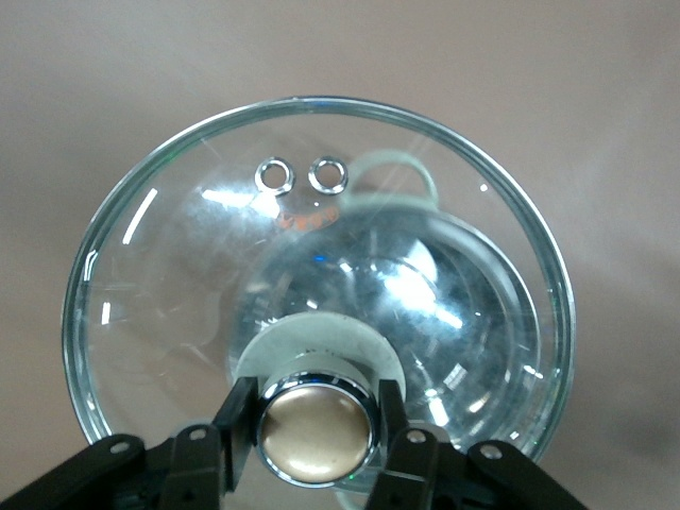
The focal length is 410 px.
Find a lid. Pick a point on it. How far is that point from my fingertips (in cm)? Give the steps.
Where the fingertips would meet: pixel (317, 415), depth ≈ 16.4 cm
Lid: pixel (341, 207), depth ≈ 20.5 cm
Ahead = object depth - fingertip depth = 20.5 - 16.4 = 4.1 cm
Right of the fingertips ≈ 0.9 cm
Down from the fingertips ≈ -8.8 cm
Distance = sqrt(ahead^2 + right^2 + down^2) = sqrt(4.1^2 + 0.9^2 + (-8.8)^2) = 9.7 cm
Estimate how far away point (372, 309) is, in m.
0.207
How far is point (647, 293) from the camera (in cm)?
44.5
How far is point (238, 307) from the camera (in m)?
0.212
